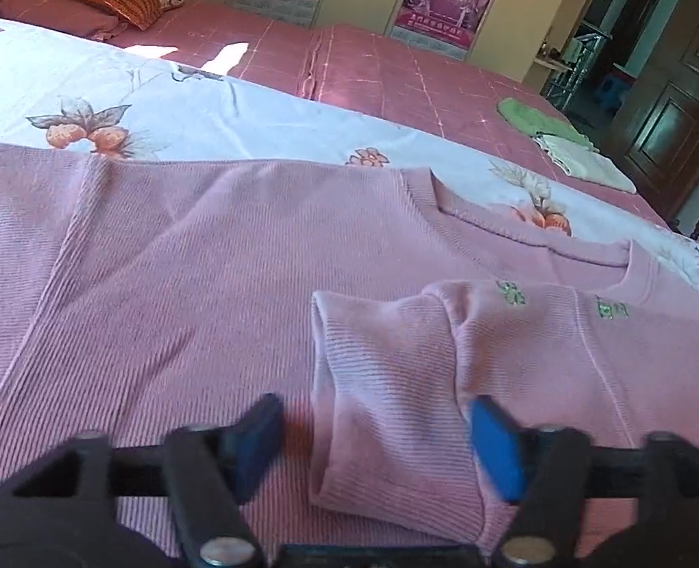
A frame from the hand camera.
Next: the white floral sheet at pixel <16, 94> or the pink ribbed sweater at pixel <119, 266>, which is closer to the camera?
pink ribbed sweater
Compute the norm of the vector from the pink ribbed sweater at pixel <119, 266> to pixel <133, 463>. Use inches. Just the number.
4.5
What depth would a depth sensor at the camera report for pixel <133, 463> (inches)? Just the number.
3.5
